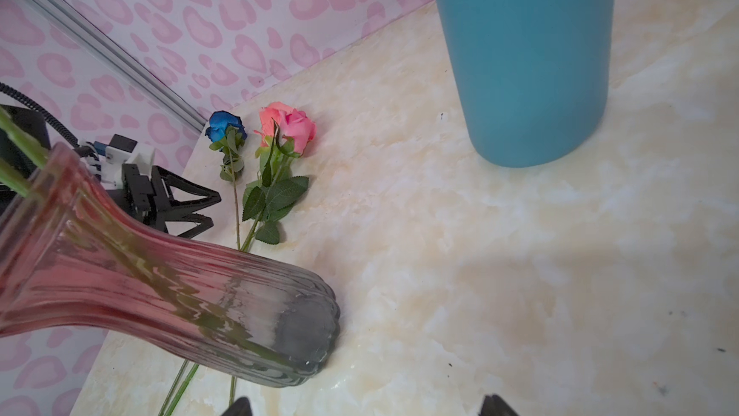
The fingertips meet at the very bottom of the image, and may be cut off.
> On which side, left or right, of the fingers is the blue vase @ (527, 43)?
Right, no doubt.
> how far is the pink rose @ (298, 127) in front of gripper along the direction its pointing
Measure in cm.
34.9 centimetres from the fingertips.
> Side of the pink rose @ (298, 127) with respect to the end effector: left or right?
Left, judging by the image.
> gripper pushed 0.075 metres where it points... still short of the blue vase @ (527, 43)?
yes
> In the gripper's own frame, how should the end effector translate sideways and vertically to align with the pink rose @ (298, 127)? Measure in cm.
It's 8.5 centimetres left and 5.3 centimetres up.
